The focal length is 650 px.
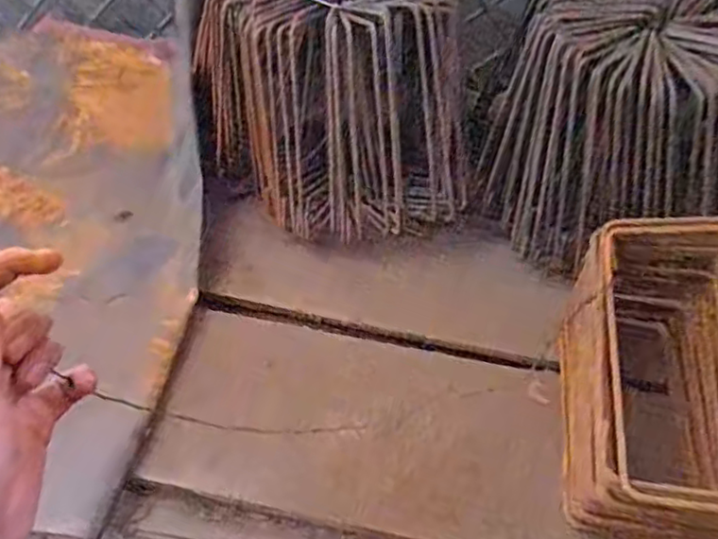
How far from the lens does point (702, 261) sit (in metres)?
0.516

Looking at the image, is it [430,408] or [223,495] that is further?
[430,408]

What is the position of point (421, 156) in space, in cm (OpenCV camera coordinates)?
(5.6, -10.2, 59.7)

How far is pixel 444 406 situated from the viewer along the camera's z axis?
0.552m

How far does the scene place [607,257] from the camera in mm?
480

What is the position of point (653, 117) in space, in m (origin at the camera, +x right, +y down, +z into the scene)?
(0.235, -0.122, 0.542)

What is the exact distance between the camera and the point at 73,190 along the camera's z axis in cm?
67.0

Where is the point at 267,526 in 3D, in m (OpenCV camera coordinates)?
(-0.068, 0.189, 0.475)

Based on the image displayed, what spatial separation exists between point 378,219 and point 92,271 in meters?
0.271

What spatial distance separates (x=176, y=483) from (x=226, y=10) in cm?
40.0

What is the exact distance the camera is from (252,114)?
0.608m

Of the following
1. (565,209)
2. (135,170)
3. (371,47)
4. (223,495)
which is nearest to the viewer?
(223,495)

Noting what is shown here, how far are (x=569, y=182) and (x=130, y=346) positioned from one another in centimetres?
40.3

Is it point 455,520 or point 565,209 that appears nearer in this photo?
point 455,520

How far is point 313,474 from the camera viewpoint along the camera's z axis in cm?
48.9

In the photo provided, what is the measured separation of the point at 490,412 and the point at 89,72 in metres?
0.600

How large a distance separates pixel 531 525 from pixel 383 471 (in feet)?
0.371

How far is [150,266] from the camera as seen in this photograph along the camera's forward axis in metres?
0.603

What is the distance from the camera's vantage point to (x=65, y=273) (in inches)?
23.06

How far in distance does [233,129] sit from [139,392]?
0.269 metres

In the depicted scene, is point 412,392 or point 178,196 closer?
point 412,392

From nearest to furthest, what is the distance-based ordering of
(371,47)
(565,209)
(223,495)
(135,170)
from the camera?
1. (223,495)
2. (371,47)
3. (565,209)
4. (135,170)

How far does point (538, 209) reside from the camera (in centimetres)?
61.6
